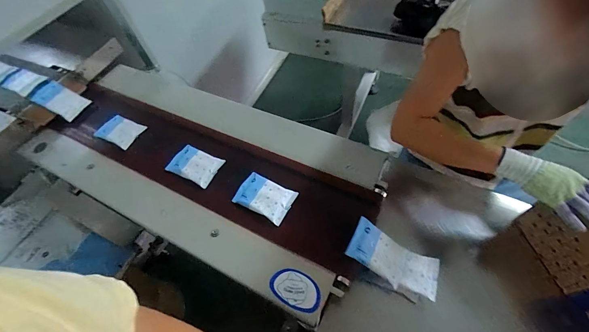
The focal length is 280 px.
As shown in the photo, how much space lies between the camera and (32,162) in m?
0.81

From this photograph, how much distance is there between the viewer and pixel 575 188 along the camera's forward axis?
0.47m

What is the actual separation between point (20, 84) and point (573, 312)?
4.790 ft

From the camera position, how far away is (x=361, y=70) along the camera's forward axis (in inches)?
58.83

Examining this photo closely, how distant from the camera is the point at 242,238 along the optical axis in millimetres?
613

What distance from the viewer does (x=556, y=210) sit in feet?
1.58

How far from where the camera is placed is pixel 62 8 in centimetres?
73.8

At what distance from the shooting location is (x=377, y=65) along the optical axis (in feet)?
4.76

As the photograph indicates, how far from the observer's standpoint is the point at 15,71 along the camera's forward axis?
2.831ft

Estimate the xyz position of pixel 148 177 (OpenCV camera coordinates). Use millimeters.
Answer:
(-375, 29, 726)

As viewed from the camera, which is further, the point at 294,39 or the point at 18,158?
the point at 294,39

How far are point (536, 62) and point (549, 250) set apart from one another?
0.37 metres

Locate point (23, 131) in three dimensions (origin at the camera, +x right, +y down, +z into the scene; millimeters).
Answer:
(-782, -99, 815)

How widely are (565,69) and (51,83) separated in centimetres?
122.7

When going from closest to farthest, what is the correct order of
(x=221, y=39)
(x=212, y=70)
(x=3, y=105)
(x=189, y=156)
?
(x=189, y=156), (x=3, y=105), (x=221, y=39), (x=212, y=70)

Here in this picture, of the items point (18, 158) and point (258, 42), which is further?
point (258, 42)

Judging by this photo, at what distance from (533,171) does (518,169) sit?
0.87 inches

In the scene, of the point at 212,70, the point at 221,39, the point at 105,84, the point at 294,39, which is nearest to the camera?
the point at 105,84

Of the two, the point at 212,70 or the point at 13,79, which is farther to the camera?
the point at 212,70

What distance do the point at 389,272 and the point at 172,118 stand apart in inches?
27.78

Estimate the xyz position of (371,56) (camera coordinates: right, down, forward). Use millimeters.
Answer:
(383, -543, 1396)

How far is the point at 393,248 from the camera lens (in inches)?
23.07

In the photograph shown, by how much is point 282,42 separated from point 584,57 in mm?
1037
